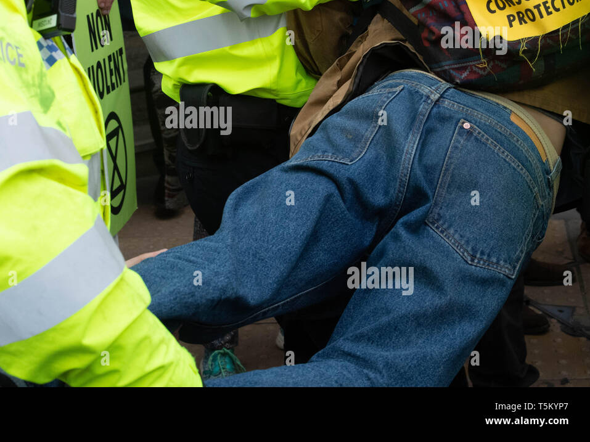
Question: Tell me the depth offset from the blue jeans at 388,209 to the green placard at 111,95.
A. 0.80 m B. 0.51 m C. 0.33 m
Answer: B. 0.51 m

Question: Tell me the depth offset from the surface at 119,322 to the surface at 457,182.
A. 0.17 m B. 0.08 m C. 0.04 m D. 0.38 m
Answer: D. 0.38 m

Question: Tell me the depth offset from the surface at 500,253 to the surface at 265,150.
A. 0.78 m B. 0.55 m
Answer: B. 0.55 m

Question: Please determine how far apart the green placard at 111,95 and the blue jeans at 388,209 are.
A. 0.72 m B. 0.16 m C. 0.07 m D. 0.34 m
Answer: A. 0.72 m

